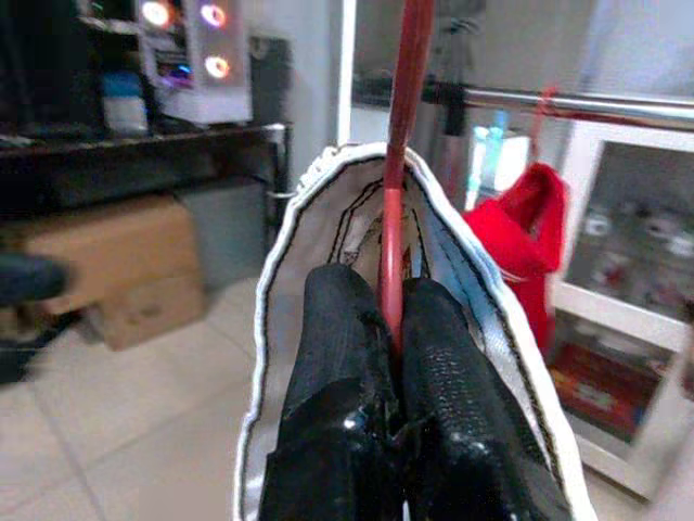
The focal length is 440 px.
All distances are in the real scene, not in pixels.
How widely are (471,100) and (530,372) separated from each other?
0.437 metres

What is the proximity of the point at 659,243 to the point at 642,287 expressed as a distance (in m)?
0.104

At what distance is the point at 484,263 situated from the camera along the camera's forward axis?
0.091 m

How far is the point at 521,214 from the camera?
463mm

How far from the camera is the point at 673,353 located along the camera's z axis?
883 mm

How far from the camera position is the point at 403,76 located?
0.074 meters

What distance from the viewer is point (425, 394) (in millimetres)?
61

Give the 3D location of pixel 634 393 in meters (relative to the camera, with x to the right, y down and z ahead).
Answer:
(0.640, 0.301, 0.971)

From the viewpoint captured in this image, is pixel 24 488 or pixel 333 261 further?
pixel 24 488

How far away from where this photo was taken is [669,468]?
3.068ft

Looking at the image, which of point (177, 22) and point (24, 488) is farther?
point (177, 22)

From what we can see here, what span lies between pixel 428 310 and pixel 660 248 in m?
1.088

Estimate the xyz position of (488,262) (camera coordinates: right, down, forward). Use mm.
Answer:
(29, 1, 91)

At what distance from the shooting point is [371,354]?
66mm

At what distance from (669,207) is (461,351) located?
1.058 metres

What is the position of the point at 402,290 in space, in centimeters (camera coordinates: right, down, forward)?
(1.1, 0.6, 8.6)

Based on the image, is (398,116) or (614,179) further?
(614,179)

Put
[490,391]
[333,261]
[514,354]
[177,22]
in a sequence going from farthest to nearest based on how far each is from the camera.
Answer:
[177,22] > [333,261] > [514,354] > [490,391]

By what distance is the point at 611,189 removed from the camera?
0.899 meters

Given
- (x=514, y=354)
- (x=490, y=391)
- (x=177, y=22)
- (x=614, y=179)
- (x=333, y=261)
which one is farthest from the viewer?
(x=177, y=22)

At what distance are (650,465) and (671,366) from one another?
24.3 cm

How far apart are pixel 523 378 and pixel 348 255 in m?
0.056

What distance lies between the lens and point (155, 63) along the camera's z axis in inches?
52.34
